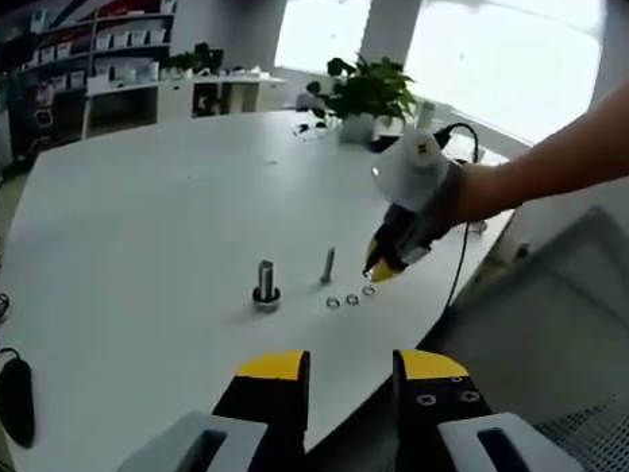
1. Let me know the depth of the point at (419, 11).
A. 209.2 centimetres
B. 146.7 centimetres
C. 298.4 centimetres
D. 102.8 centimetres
A. 209.2 centimetres
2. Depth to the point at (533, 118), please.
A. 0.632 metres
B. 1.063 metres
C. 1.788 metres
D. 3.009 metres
C. 1.788 metres
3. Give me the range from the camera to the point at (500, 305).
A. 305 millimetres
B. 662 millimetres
A. 305 millimetres
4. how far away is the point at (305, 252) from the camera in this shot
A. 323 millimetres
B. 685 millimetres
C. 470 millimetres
C. 470 millimetres
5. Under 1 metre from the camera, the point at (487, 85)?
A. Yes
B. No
B. No
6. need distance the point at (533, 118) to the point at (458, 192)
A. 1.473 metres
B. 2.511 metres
B. 2.511 metres
